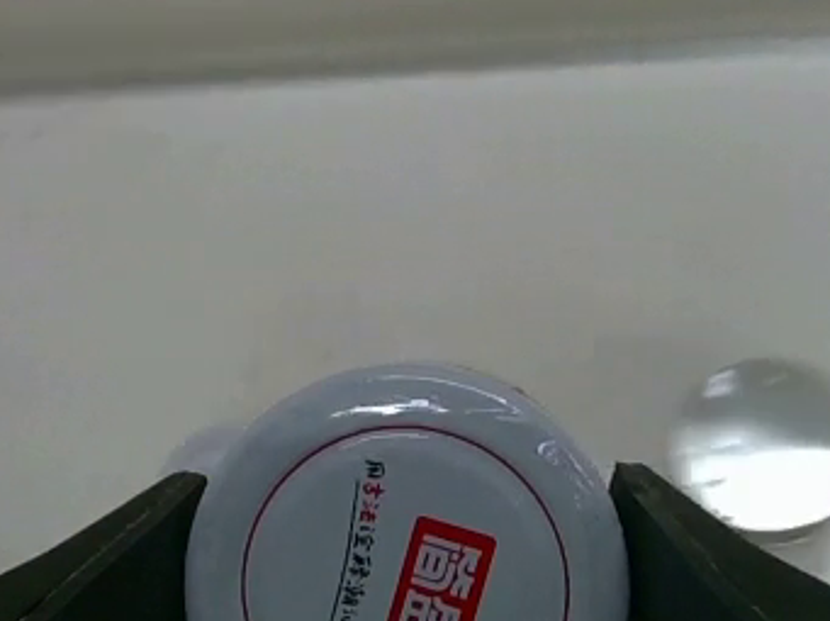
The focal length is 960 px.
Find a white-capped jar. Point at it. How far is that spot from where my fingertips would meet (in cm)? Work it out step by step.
Where the fingertips would meet: pixel (410, 491), depth ≈ 14.9 cm
White-capped jar: pixel (407, 575), depth ≈ 12.5 cm
Ahead = object depth - fingertip depth = 12.5 - 14.9 = -2.4 cm
Right of the fingertips ≈ 0.0 cm
Down from the fingertips ≈ 0.8 cm
Total distance = √(ahead² + right² + down²) = √((-2.4)² + 0.0² + 0.8²) = 2.5 cm
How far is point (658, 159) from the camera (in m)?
0.543
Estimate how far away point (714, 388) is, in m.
0.317
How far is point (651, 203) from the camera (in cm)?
53.1
